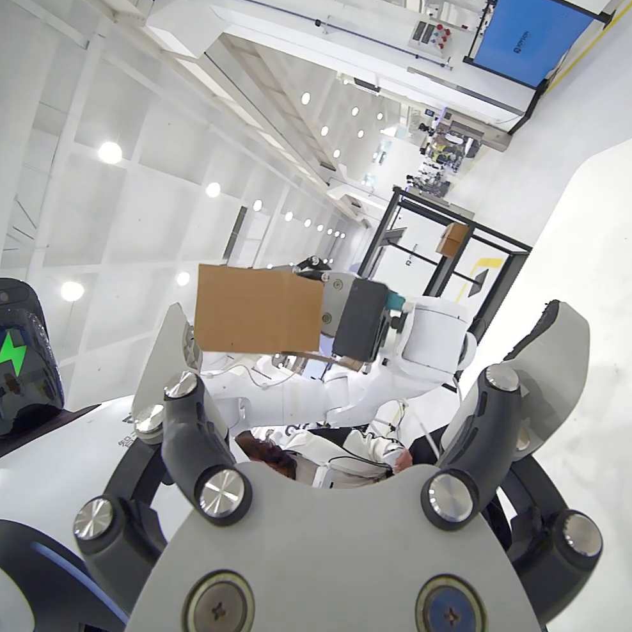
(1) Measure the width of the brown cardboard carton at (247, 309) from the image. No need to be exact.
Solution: Approximately 77 millimetres.
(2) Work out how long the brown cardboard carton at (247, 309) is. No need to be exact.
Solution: Approximately 112 millimetres.
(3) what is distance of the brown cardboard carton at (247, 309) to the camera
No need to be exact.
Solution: Approximately 281 millimetres.
